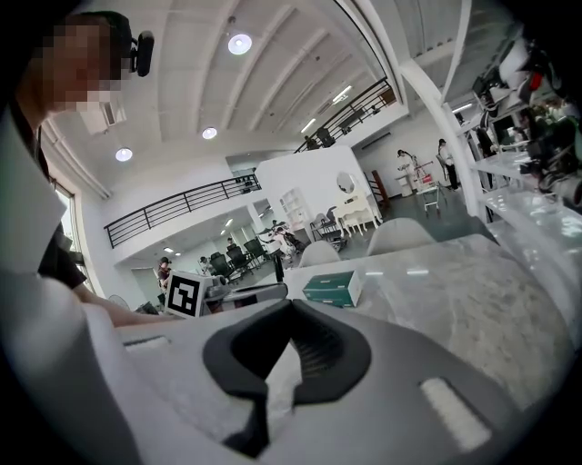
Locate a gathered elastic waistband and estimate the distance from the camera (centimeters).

I don't see any gathered elastic waistband in this image.

